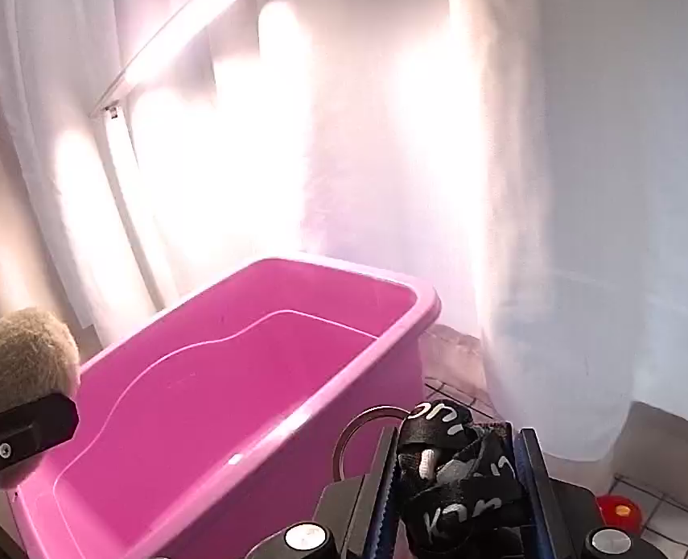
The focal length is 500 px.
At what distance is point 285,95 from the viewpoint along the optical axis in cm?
43.4

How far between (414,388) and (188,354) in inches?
9.44

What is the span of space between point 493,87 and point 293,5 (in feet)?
0.727

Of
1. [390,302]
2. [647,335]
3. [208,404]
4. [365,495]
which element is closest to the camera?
[365,495]

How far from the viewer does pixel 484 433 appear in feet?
0.306

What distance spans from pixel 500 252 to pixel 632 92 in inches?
5.26

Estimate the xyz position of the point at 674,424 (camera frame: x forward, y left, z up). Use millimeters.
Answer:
(316, -258, -113)

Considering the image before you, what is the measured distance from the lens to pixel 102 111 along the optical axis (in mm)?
545

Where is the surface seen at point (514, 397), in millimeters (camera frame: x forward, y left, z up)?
(357, -130, -91)

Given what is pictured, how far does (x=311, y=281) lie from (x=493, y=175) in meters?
0.242

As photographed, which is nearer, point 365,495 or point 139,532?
point 365,495

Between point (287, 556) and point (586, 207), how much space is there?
24.7 centimetres

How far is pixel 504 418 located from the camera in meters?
0.385

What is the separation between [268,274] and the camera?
1.726 ft

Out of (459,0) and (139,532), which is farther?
(139,532)

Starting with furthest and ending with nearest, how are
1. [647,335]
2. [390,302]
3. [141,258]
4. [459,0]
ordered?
[141,258]
[390,302]
[647,335]
[459,0]

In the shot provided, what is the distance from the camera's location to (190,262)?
2.200ft

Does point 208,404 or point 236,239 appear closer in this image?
point 208,404

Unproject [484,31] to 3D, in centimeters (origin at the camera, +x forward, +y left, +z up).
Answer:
(24.7, -7.1, 14.2)

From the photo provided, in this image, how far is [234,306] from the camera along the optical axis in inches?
20.44

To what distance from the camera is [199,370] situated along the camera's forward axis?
1.638 ft

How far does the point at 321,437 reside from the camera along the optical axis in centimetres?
31.1

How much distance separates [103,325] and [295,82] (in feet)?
1.321
